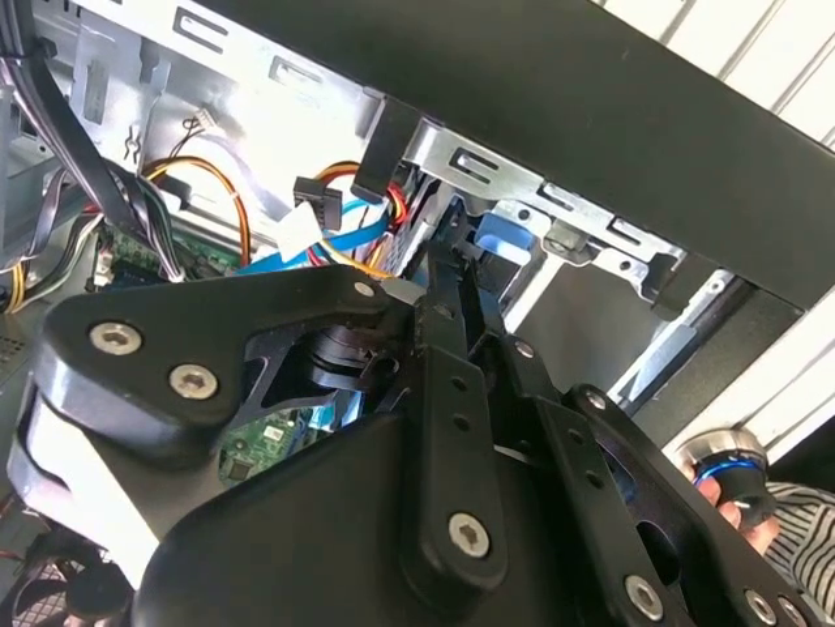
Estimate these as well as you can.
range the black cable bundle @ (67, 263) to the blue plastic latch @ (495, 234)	289 mm.
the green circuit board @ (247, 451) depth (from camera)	402 mm.
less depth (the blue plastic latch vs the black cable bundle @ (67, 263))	The blue plastic latch.
